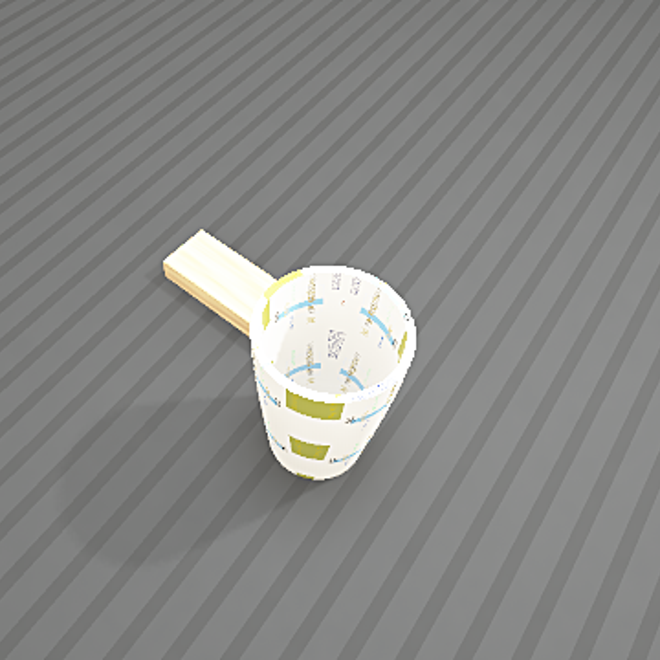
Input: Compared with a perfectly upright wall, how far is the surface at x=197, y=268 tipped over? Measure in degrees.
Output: about 89°
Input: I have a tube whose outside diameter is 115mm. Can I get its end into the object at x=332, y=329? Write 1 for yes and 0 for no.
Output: 0
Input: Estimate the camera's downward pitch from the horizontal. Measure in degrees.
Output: about 55°
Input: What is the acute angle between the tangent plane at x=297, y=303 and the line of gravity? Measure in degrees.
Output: about 3°
